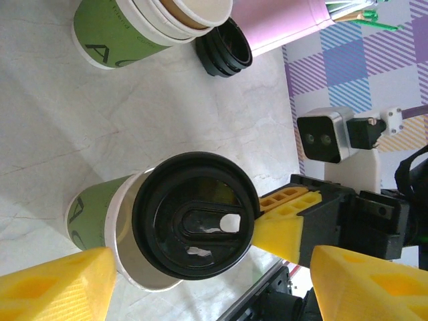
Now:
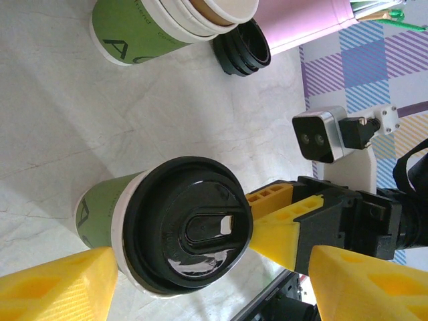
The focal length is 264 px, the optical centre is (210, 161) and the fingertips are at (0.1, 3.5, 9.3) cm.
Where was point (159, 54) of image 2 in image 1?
[140, 57]
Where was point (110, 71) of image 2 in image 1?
[93, 75]
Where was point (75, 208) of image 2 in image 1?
[65, 209]
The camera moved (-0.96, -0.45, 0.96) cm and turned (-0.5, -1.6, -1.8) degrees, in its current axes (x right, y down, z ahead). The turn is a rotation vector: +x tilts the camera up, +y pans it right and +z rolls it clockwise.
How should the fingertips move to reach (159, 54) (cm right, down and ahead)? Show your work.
Match in image 1: (140, 57)
Lens distortion: small
Without the rotation = (140, 57) rotated by (0.5, 1.6, 1.8) degrees = (151, 53)
Disparity in x = 151 − 159 = -8 px, too small to triangulate
Depth ≈ 24.1 cm
Right of the camera = (x − centre x) × depth / focal length = (159 − 210) × 24.1 / 264 = -4.7 cm
Down from the camera = (y − centre y) × depth / focal length = (54 − 161) × 24.1 / 264 = -9.8 cm
Offset = (right, down, depth) − fingertips = (-4.7, -9.8, 24.1) − (0.1, 3.5, 9.3) = (-4.8, -13.3, 14.8) cm
Would closing now pinch that exact spot? no
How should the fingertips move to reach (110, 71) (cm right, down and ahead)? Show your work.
Match in image 1: (93, 75)
Lens distortion: small
Without the rotation = (93, 75) rotated by (0.5, 1.6, 1.8) degrees = (104, 70)
Disparity in x = 104 − 110 = -6 px, too small to triangulate
Depth ≈ 26.3 cm
Right of the camera = (x − centre x) × depth / focal length = (110 − 210) × 26.3 / 264 = -10.0 cm
Down from the camera = (y − centre y) × depth / focal length = (71 − 161) × 26.3 / 264 = -9.0 cm
Offset = (right, down, depth) − fingertips = (-10.0, -9.0, 26.3) − (0.1, 3.5, 9.3) = (-10.1, -12.5, 17.0) cm
Would closing now pinch that exact spot? no
